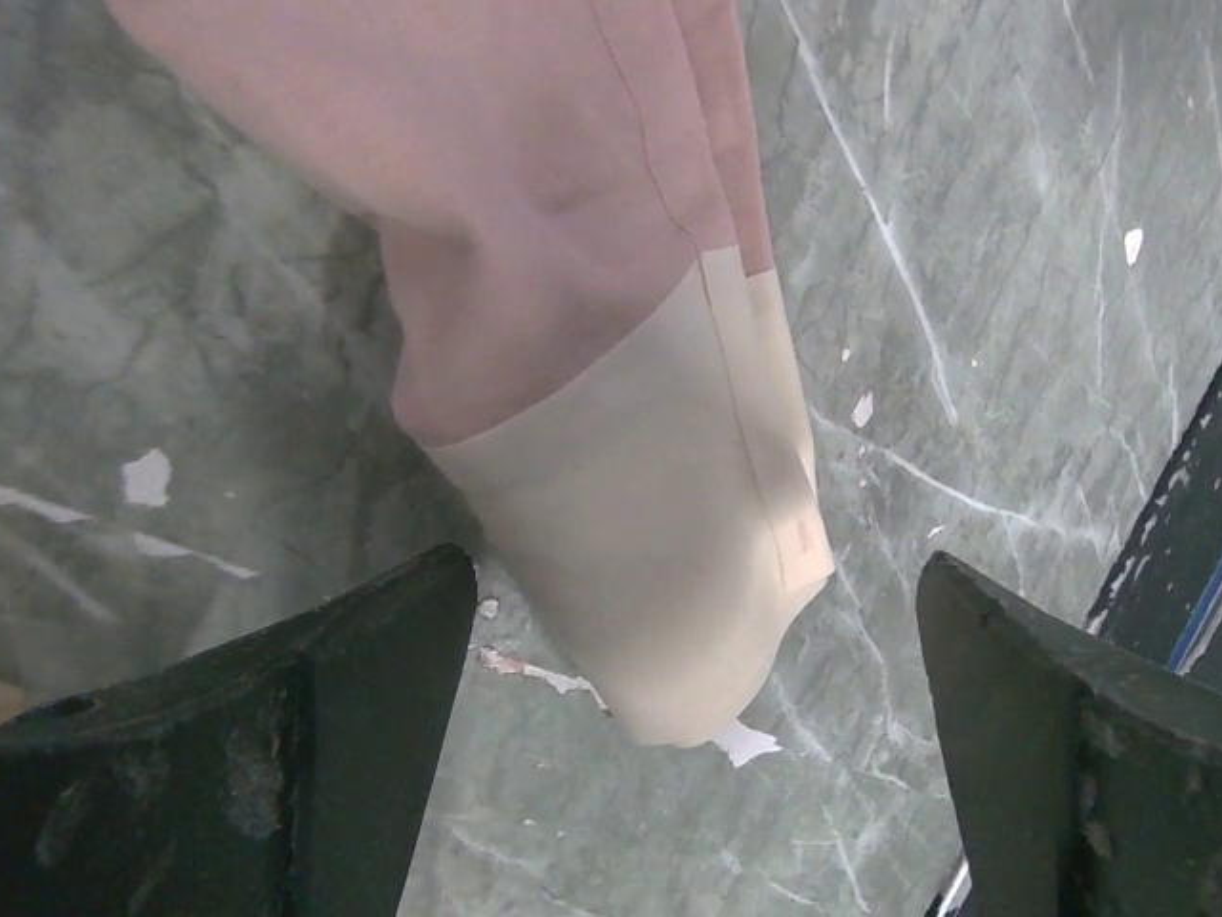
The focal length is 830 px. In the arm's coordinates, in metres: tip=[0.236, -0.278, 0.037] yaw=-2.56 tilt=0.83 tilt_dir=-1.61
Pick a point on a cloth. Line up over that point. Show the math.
Cloth: at (527, 132)
Where the gripper would land: (691, 560)
Error right in the image ≈ -0.025 m
Error up in the image ≈ 0.071 m
Image right, in the arm's axes = (cos(yaw), sin(yaw)) = (cos(-2.56), sin(-2.56)) = (-0.836, -0.549)
Image up, in the arm's axes = (-sin(yaw), cos(yaw)) = (0.549, -0.836)
Move = error right · image right + error up · image up = -0.025 · (-0.836, -0.549) + 0.071 · (0.549, -0.836) = (0.060, -0.046) m
New position = tip + move = (0.236, -0.278) + (0.060, -0.046) = (0.296, -0.324) m
Length of the move = √(0.060² + (-0.046)²) = 0.076 m
Lined up before the move (within 0.02 m)? 0.076 ≥ 0.02, so no
